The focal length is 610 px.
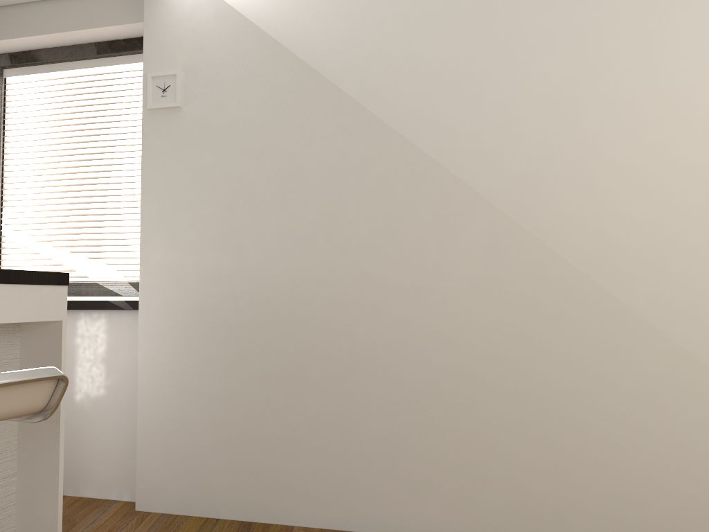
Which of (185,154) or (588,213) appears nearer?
(588,213)

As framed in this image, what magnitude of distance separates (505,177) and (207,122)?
4.73 ft

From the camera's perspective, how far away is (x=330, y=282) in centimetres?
279

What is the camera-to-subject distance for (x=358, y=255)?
2.76m

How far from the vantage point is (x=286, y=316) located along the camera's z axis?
9.29 ft

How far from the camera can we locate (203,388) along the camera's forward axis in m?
2.92

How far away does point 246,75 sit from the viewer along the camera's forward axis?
294 centimetres

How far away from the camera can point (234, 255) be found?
291 cm

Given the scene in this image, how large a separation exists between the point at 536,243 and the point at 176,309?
1705 mm

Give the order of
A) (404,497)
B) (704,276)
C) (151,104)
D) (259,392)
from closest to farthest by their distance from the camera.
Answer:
(704,276) → (404,497) → (259,392) → (151,104)

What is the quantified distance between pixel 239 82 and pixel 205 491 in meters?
1.95

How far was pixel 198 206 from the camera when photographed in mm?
2974

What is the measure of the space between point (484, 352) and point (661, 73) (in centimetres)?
135

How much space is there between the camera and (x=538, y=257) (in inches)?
101

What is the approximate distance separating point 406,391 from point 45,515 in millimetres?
1556

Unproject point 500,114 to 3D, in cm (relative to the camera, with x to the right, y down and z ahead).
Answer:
(63, -65, 264)

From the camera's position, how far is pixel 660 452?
242cm

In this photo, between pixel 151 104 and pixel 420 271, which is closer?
pixel 420 271

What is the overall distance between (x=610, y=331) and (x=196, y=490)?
199 cm

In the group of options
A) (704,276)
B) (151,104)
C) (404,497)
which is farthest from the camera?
(151,104)

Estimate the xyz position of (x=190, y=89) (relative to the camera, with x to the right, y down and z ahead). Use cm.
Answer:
(-81, -87, 302)

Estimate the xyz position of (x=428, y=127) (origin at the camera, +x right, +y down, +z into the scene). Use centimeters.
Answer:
(33, -61, 271)

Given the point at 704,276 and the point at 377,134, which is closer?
the point at 704,276
